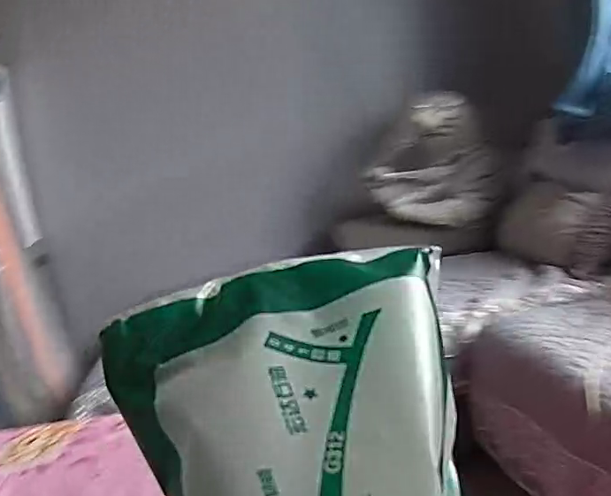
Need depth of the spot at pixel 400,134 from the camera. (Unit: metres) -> 1.874 metres
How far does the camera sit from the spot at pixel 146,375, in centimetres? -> 10.1 centimetres
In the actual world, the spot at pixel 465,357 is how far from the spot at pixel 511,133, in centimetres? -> 132.9 centimetres
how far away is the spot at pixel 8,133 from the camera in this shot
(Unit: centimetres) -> 179.6 centimetres
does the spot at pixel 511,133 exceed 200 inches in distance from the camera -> No
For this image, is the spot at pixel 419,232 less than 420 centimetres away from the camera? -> Yes
